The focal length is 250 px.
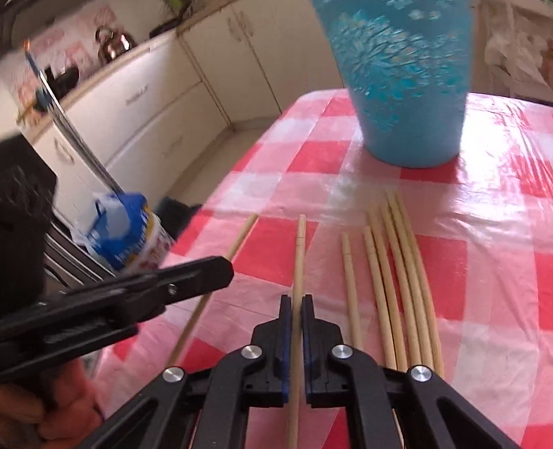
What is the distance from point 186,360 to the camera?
15.0 cm

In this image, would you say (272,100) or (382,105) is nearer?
(382,105)

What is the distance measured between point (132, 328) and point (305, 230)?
13.5 centimetres

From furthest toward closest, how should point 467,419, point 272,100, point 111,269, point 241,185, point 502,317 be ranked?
point 272,100
point 111,269
point 241,185
point 502,317
point 467,419

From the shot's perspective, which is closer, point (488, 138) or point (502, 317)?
point (502, 317)

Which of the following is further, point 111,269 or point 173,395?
point 111,269

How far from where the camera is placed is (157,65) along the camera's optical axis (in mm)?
962

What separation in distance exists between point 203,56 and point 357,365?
1453 millimetres

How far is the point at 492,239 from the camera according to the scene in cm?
12.0

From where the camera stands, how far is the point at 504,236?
0.117 meters

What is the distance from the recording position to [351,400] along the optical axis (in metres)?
0.055

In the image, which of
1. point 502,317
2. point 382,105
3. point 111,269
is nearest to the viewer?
point 502,317

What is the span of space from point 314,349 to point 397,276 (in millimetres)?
85

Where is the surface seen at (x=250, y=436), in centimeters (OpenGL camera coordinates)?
(-1.8, -11.7, -10.3)

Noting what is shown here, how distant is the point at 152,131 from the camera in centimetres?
104.6

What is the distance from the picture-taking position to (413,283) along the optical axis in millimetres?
128

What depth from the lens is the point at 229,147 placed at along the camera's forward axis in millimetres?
1370

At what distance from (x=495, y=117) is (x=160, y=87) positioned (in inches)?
51.34

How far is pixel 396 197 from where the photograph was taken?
0.176 meters

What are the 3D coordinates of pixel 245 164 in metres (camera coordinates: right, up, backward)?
(-0.036, 0.069, -0.284)

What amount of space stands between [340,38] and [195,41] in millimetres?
1302

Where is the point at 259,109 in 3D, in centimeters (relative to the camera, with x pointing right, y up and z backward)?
(-9.9, 62.7, -126.4)

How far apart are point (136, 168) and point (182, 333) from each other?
108.6 cm
